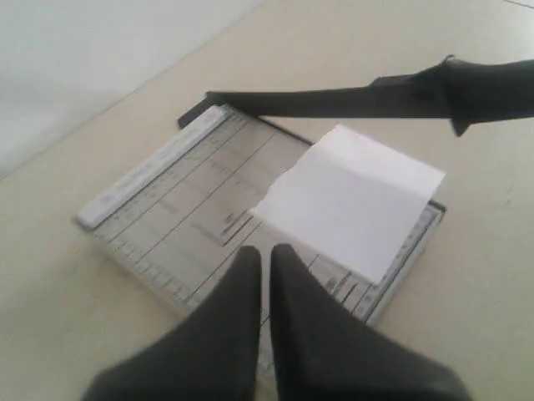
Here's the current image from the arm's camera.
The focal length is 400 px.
* **the paper at (353, 196) real width:** 4.1 inches
* **the paper at (353, 196) range from camera:** 12.5 inches
